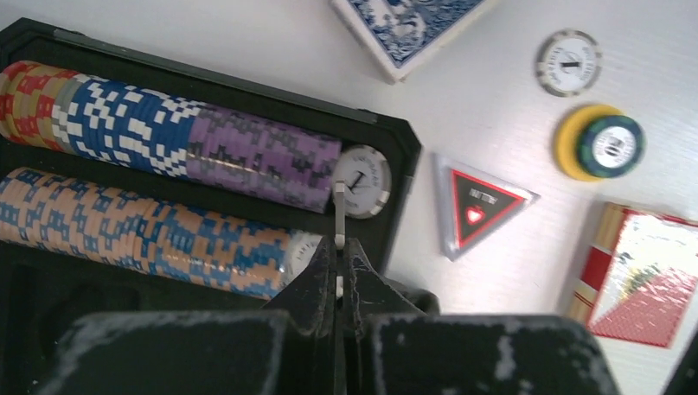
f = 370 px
(1) Camera-to-surface at (555, 187) range (mm)? A rough figure will do.
Solution: 251 mm
(2) how much further back is the surface at (321, 74) compared to the surface at (353, 116)
Answer in mm. A rough figure will do.
Solution: 45 mm
(3) How far away from the viewer does the surface at (47, 64) sit (mm)? A rough figure will do.
Solution: 173 mm
(4) How long would a straight line from the surface at (47, 64) to the surface at (321, 74) be (mm)? A rough figure will do.
Solution: 138 mm
(5) How far away from the viewer does the surface at (135, 74) sit (mm)? A rough figure will do.
Solution: 177 mm
(6) Quick one: depth of the surface at (483, 152) (mm)? A rough figure will do.
Solution: 244 mm
